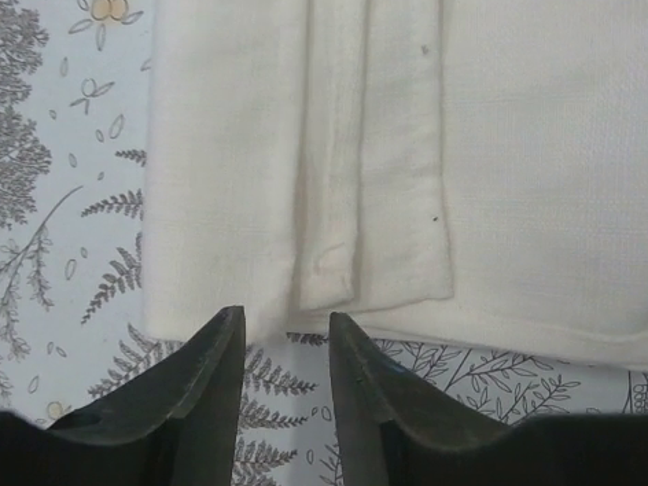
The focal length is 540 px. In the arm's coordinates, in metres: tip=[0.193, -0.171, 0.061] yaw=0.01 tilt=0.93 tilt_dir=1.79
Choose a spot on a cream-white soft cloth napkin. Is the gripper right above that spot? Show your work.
Cream-white soft cloth napkin: pixel (457, 133)
Going straight down, the gripper lands at: (312, 314)
Gap right in the image: about 0.048 m
Gap up in the image: about 0.060 m
Image right, in the arm's axes = (cos(yaw), sin(yaw)) = (cos(0.01), sin(0.01)) = (1.000, 0.010)
Image up, in the arm's axes = (-sin(yaw), cos(yaw)) = (-0.010, 1.000)
Move = gap right * image right + gap up * image up = 0.048 * (1.000, 0.010) + 0.060 * (-0.010, 1.000) = (0.047, 0.060) m
New position = tip + move = (0.193, -0.171) + (0.047, 0.060) = (0.240, -0.111) m
Distance to move = sqrt(0.047^2 + 0.060^2) = 0.076 m
Lined up (within 0.02 m)? 0.076 >= 0.02, so no
